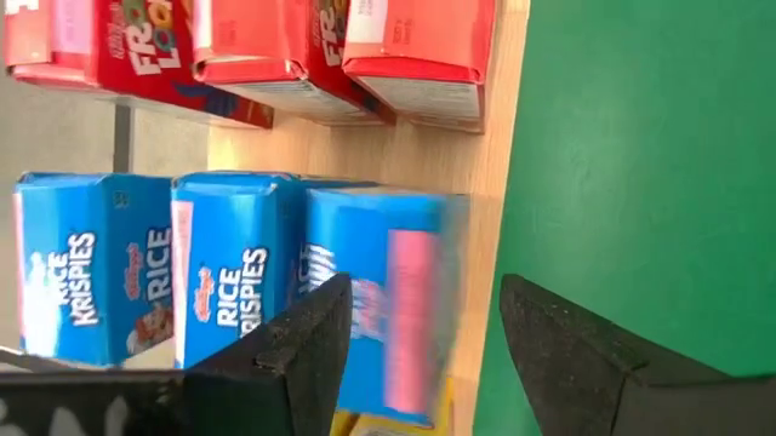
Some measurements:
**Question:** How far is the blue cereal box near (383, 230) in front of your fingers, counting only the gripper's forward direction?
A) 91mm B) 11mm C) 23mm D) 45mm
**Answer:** B

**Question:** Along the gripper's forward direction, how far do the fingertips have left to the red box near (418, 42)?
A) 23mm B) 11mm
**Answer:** A

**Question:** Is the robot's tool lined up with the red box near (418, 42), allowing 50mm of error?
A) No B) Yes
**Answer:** A

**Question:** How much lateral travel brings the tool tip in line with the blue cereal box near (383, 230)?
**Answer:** 12mm left

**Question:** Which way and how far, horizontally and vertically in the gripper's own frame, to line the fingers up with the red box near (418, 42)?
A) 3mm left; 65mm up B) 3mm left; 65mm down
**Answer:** A

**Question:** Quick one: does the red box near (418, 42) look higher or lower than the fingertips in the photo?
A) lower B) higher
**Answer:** B

